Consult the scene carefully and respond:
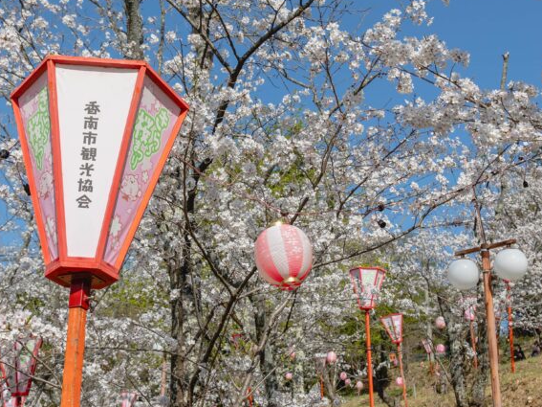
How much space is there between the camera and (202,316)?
570 centimetres

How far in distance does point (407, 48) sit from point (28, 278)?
5.86 metres

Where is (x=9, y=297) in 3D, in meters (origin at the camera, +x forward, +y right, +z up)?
(8.10, -3.31, -1.18)

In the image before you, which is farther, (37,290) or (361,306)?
(361,306)

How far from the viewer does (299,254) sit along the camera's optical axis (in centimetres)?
417

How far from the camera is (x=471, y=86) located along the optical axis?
4875 millimetres

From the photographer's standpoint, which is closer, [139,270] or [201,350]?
[201,350]

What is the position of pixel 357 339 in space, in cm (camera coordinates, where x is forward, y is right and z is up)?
(1909, 249, -390)

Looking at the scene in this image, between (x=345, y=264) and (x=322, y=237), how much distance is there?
20.5 feet

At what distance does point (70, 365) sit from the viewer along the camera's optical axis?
308 centimetres

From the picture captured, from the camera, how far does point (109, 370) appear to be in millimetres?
9350

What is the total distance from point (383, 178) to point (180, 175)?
3.02m

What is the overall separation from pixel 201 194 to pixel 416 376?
1826 centimetres

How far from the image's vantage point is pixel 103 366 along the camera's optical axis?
30.1 ft

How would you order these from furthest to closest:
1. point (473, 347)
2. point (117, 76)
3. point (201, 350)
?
point (473, 347) > point (201, 350) > point (117, 76)

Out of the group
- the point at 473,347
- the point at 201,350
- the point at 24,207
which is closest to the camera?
the point at 201,350

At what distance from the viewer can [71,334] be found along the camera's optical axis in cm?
314

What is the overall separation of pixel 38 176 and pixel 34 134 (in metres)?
0.23

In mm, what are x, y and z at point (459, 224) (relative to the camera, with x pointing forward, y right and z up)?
(5574, 1587, -173)

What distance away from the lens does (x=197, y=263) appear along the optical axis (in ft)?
23.1

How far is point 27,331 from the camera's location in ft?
17.3

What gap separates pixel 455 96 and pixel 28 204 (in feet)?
15.4

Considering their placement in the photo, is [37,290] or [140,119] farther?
[37,290]
